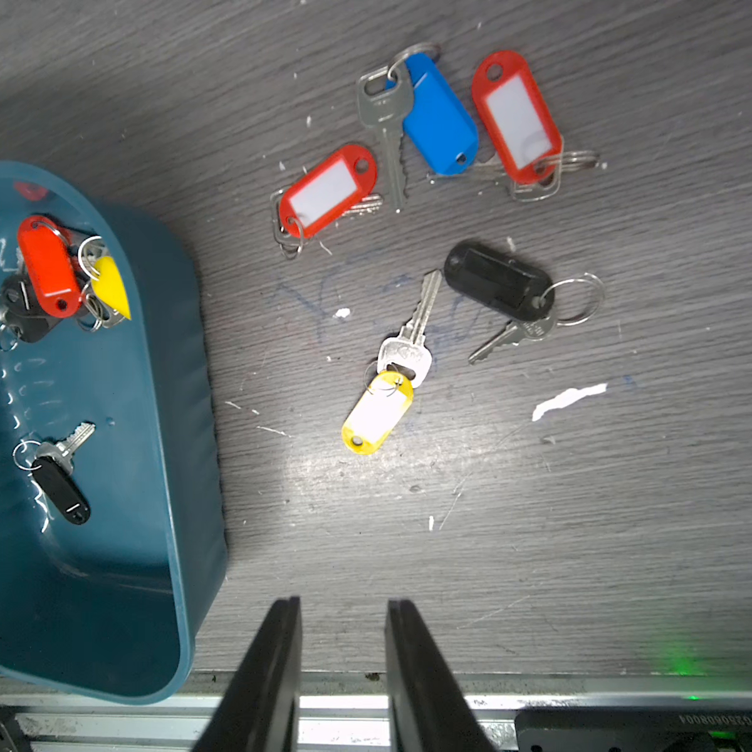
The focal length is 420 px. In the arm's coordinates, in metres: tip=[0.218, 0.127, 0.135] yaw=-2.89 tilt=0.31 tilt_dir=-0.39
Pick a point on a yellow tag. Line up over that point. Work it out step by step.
Yellow tag: at (387, 398)
Going straight down, the gripper lands at: (421, 413)
Gap right in the image ≈ -0.016 m
Gap up in the image ≈ 0.008 m
Image right, in the arm's axes = (cos(yaw), sin(yaw)) = (cos(-2.89), sin(-2.89)) = (-0.969, -0.249)
Image up, in the arm's axes = (-sin(yaw), cos(yaw)) = (0.249, -0.969)
Move = gap right · image right + gap up · image up = -0.016 · (-0.969, -0.249) + 0.008 · (0.249, -0.969) = (0.017, -0.004) m
Target = tip + move = (0.218, 0.127) + (0.017, -0.004) = (0.235, 0.123) m
Distance to move = √(0.017² + (-0.004)²) = 0.017 m
Already lined up (within 0.02 m)? 0.017 < 0.02, so yes
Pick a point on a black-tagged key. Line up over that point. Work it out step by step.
Black-tagged key: at (487, 275)
Going straight down, the gripper lands at: (421, 413)
Gap right in the image ≈ 0.026 m
Gap up in the image ≈ 0.065 m
Image right, in the arm's axes = (cos(yaw), sin(yaw)) = (cos(-2.89), sin(-2.89)) = (-0.969, -0.249)
Image up, in the arm's axes = (-sin(yaw), cos(yaw)) = (0.249, -0.969)
Move = gap right · image right + gap up · image up = 0.026 · (-0.969, -0.249) + 0.065 · (0.249, -0.969) = (-0.009, -0.069) m
Target = tip + move = (0.218, 0.127) + (-0.009, -0.069) = (0.209, 0.058) m
Distance to move = √((-0.009)² + (-0.069)²) = 0.070 m
Already lined up (within 0.02 m)? 0.070 ≥ 0.02, so no
